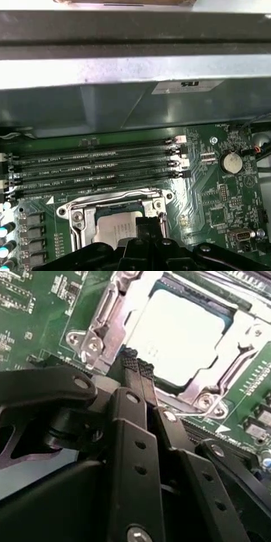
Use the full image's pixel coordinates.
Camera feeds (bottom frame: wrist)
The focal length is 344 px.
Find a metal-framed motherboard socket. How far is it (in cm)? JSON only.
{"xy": [112, 297], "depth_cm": 17.2}
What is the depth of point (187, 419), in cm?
20.7
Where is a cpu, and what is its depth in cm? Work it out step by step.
Position in the image: (177, 336)
Edge pixels: (139, 319), (212, 361)
Span in the image = sqrt((212 - 139)**2 + (361 - 319)**2) = 84 px
Physical span ~ 4.4 cm
Distance = focal length * physical span / span in the image = 344 * 4.4 / 84 = 18.0 cm
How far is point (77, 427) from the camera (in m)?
0.110
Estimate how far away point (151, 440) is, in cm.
9.7
